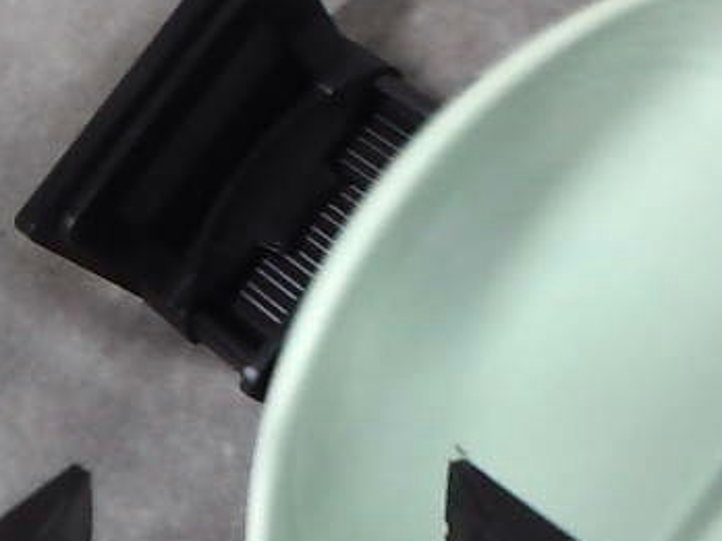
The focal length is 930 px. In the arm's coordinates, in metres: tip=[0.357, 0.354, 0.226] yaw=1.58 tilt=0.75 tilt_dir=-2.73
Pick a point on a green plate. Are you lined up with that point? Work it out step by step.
Green plate: pixel (579, 295)
Spot straight below the gripper: (403, 523)
Error right in the picture ≈ 0.040 m
Error up in the picture ≈ 0.049 m
Picture right, in the arm's axes = (cos(yaw), sin(yaw)) = (cos(1.58), sin(1.58)) = (-0.009, 1.000)
Picture up, in the arm's axes = (-sin(yaw), cos(yaw)) = (-1.000, -0.009)
Move = error right × picture right + error up × picture up = 0.040 × (-0.009, 1.000) + 0.049 × (-1.000, -0.009) = (-0.049, 0.040) m
Target = tip + move = (0.357, 0.354) + (-0.049, 0.040) = (0.308, 0.394) m
Distance to move = √((-0.049)² + 0.040²) = 0.063 m
Lined up (within 0.02 m)? 0.063 ≥ 0.02, so no
